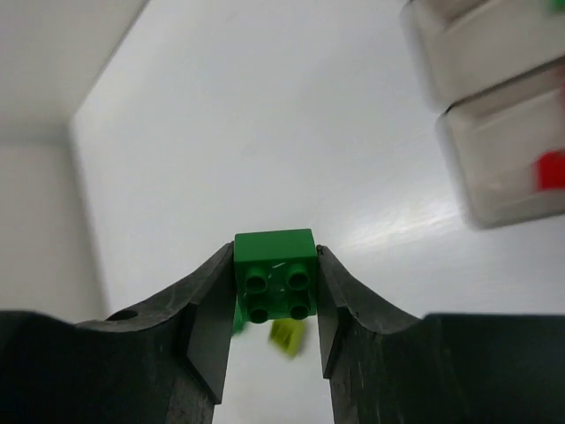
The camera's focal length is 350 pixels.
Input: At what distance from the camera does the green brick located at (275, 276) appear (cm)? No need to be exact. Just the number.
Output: 13
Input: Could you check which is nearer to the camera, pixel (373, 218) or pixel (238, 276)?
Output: pixel (238, 276)
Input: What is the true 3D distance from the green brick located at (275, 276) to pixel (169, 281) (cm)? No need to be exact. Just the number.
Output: 46
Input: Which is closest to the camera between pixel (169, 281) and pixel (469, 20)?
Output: pixel (469, 20)
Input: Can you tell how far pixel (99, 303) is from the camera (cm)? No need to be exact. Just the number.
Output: 80
